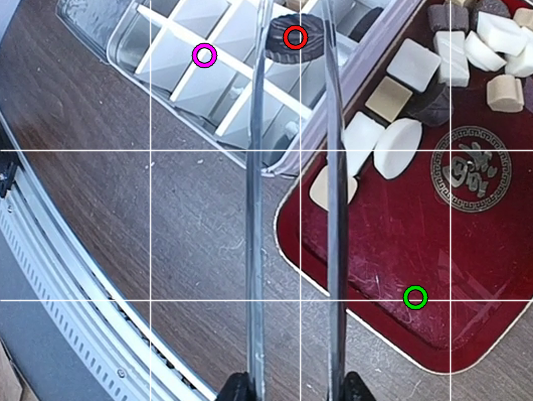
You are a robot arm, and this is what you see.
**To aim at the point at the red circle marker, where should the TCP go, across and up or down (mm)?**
1 mm to the right / 99 mm up

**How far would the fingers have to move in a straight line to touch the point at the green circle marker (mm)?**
Approximately 143 mm

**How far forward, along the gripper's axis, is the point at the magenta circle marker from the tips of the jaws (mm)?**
Approximately 157 mm

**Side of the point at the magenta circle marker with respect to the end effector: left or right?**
Left

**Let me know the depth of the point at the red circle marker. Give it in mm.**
Approximately 142 mm

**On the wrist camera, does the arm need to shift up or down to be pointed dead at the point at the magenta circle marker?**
Up

